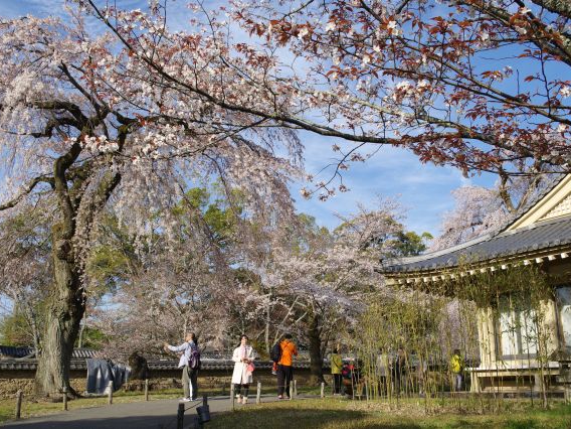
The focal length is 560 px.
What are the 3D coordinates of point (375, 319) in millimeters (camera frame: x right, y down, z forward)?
(1832, 2142, 11487)

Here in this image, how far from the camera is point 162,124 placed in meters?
9.83

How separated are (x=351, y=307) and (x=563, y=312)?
440 inches

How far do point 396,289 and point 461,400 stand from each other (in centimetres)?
601

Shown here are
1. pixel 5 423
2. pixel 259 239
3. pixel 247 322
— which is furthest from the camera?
pixel 247 322

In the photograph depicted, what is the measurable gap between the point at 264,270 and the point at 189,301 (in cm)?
344

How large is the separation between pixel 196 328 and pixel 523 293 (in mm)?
15513

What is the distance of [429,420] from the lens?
9020mm

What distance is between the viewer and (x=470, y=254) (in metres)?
12.9

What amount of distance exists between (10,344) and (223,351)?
19.0 meters

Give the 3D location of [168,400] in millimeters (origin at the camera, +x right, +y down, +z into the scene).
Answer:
(-3358, 5317, 16025)

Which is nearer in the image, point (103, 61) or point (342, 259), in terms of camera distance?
point (103, 61)

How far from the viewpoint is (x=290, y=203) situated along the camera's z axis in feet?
55.1

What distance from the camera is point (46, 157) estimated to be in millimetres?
16182

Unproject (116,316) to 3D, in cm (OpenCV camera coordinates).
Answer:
(-735, 443, 2419)

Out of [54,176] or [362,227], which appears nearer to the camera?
[54,176]

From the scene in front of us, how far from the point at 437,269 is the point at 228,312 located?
1247 cm

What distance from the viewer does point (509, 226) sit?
16252 mm

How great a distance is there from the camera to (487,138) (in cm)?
518

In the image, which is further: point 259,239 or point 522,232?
point 259,239

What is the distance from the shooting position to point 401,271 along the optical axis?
49.3 ft

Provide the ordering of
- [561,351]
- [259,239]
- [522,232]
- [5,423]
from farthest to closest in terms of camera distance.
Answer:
[259,239] > [522,232] > [561,351] > [5,423]

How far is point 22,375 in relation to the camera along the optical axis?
71.9 ft
